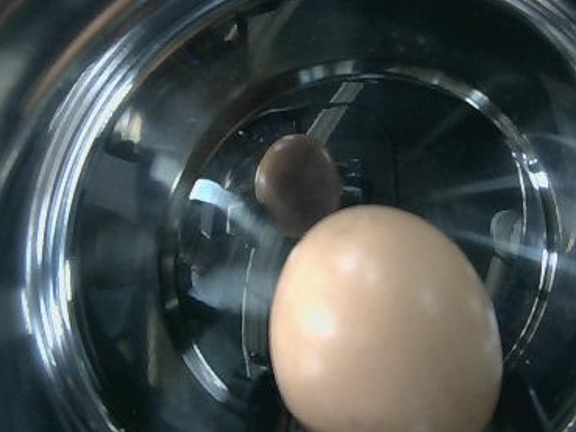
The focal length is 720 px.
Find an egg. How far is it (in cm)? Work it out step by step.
Location: (384, 342)
Edge pixels: (297, 417), (476, 274)
Size in the image = sqrt((476 - 297)**2 + (417 - 274)**2) = 229 px
Actual size ~ 4.6 cm
Distance = focal length * actual size / size in the image = 720 * 4.6 / 229 = 14.5 cm
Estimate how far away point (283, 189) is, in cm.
24.1
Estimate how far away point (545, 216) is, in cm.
25.7
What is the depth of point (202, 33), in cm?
19.7
